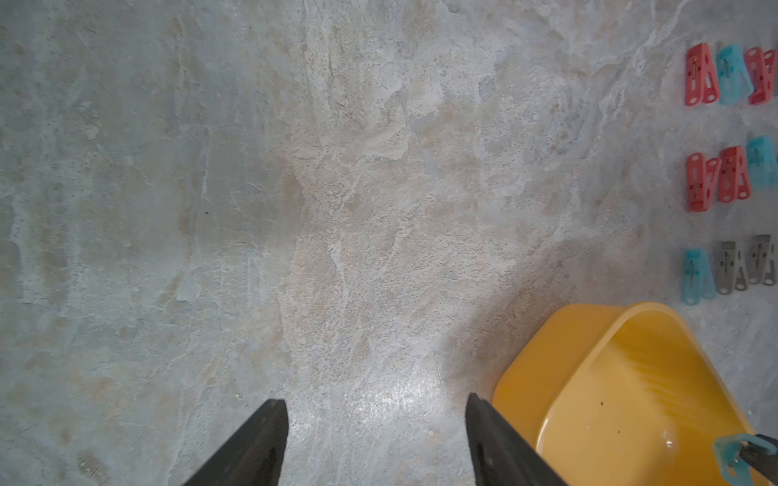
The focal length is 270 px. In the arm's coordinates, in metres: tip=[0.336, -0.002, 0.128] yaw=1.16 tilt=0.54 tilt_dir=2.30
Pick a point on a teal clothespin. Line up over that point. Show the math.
Teal clothespin: at (698, 276)
Spot straight below the gripper: (341, 328)
Offset right in the image ≈ 0.370 m
Offset up in the image ≈ 0.032 m
Image right, in the arm's axes = (cos(yaw), sin(yaw)) = (cos(1.16), sin(1.16)) = (0.399, 0.917)
Image up, in the arm's axes = (-sin(yaw), cos(yaw)) = (-0.917, 0.399)
Move = offset right * image right + offset up * image up = 0.370 * (0.399, 0.917) + 0.032 * (-0.917, 0.399) = (0.118, 0.352) m
Goal = tip + move = (0.336, -0.002) + (0.118, 0.352) = (0.454, 0.350) m
Length of the move = sqrt(0.118^2 + 0.352^2) = 0.371 m
Lined up before the move (within 0.02 m)? 0.371 >= 0.02, so no
